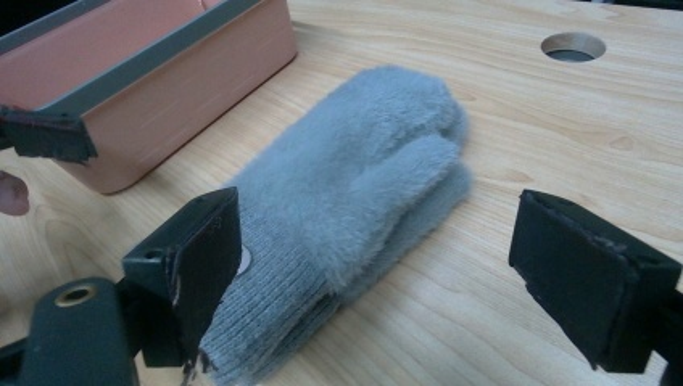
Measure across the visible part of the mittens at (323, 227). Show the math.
Physical span: about 10.8 cm
Edge pixels: (260, 155), (373, 284)
Apparent span = sqrt((373 - 260)^2 + (284 - 155)^2) = 171 px
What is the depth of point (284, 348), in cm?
17.9
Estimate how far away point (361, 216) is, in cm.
18.3
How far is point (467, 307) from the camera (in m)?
0.18
